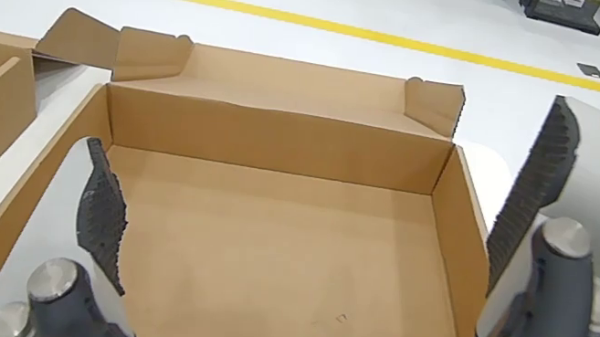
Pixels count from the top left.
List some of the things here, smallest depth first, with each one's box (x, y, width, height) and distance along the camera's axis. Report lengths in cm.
1. silver metal bolt: [26, 258, 53, 44], 7.8 cm
2. silver metal bolt: [542, 217, 49, 41], 8.0 cm

